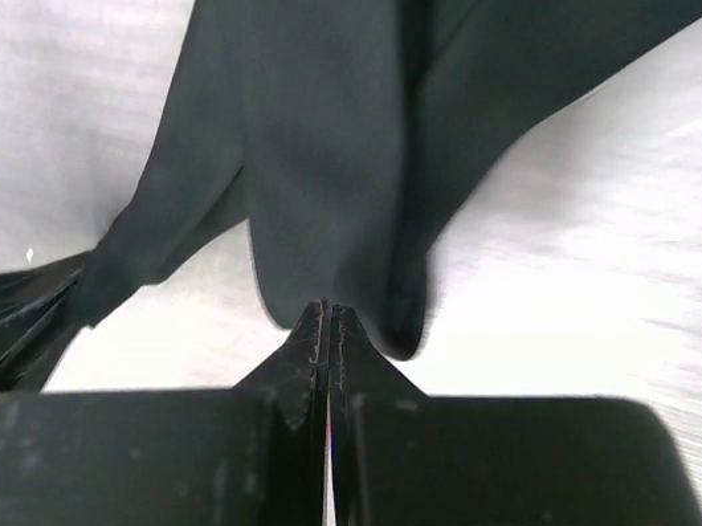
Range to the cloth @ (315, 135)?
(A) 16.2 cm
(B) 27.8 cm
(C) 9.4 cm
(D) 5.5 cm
A
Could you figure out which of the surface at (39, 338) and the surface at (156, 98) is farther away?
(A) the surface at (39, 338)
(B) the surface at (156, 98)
A
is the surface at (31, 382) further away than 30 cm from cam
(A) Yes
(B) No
B
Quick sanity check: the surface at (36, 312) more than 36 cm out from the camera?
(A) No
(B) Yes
A
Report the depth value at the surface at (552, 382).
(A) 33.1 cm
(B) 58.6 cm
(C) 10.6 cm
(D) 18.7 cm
D
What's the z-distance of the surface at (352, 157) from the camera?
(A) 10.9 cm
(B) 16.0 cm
B
